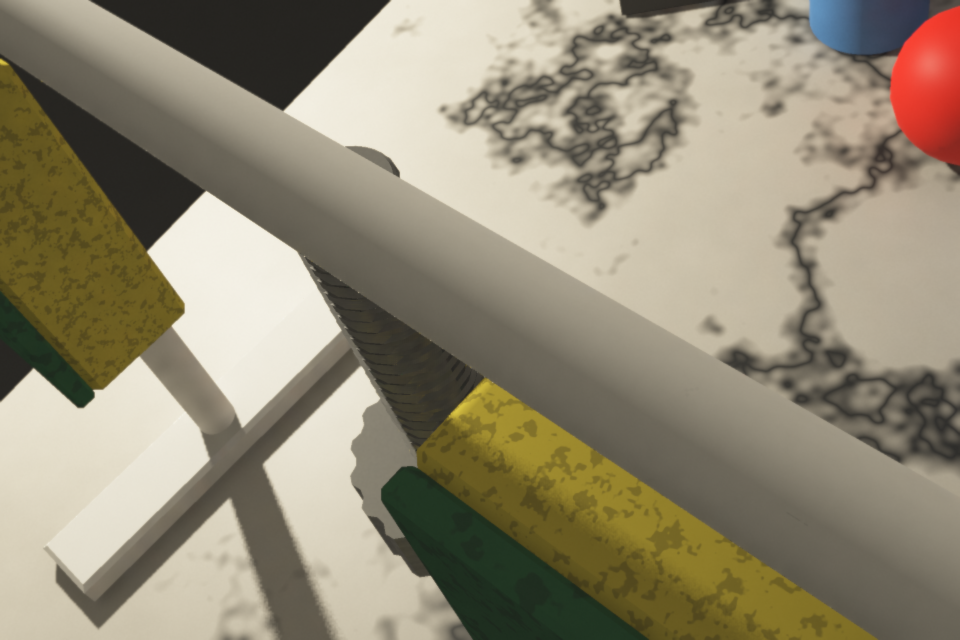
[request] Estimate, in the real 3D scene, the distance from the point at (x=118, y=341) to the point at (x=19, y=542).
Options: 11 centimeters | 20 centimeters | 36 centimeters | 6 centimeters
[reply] 20 centimeters
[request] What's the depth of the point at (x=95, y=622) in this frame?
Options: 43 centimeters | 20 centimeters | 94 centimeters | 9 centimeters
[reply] 43 centimeters
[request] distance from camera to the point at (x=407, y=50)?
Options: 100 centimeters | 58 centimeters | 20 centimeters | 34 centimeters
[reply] 58 centimeters
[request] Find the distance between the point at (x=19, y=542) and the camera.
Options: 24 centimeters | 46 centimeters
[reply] 46 centimeters
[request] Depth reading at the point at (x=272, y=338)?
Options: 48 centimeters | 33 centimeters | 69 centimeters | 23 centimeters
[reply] 48 centimeters
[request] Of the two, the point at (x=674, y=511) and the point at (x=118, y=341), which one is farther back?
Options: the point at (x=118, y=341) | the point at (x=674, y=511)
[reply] the point at (x=118, y=341)
